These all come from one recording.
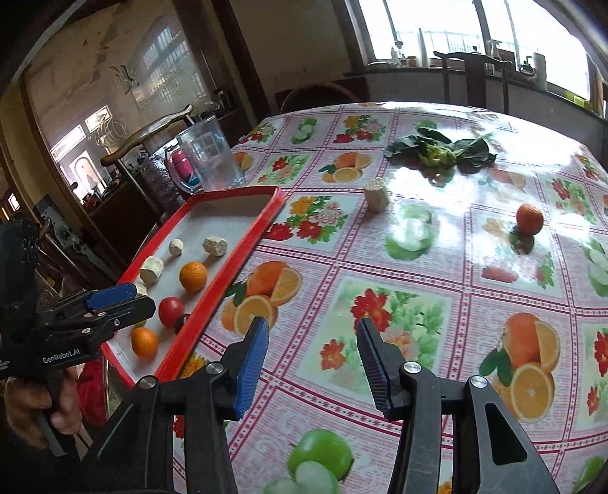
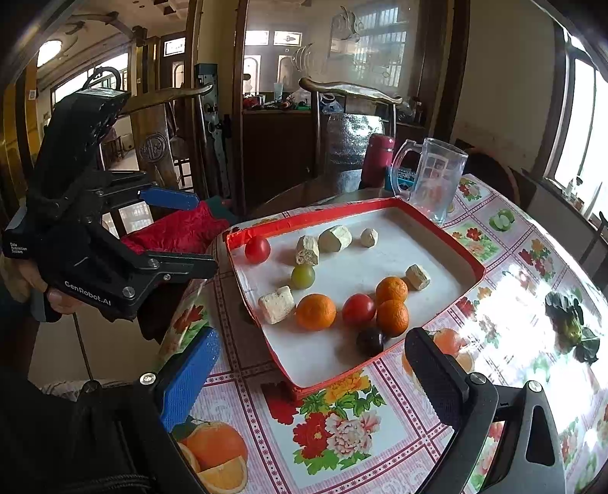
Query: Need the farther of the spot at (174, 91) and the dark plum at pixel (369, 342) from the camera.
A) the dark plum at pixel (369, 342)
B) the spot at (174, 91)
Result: B)
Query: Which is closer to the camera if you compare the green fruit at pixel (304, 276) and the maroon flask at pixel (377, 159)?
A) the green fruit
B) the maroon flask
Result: A)
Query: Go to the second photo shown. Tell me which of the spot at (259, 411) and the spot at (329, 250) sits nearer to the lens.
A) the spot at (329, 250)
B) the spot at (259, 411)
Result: B)
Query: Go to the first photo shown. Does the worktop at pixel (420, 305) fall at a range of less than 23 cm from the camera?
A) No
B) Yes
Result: B)
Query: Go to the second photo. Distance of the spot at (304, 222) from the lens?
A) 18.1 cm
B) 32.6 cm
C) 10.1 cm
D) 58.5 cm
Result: B)
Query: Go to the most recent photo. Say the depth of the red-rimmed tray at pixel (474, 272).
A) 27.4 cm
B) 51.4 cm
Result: A)
